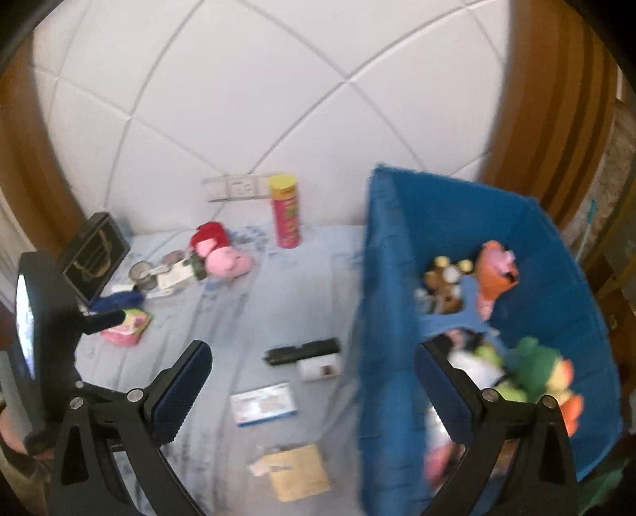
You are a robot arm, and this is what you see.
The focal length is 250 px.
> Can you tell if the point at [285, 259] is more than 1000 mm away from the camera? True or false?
false
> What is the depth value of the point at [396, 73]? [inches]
16.4 in
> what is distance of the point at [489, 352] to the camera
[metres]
0.310 m
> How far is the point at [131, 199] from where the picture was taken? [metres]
0.669 m
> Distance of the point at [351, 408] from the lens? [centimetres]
42.0 cm
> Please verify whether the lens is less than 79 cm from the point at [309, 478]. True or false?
true
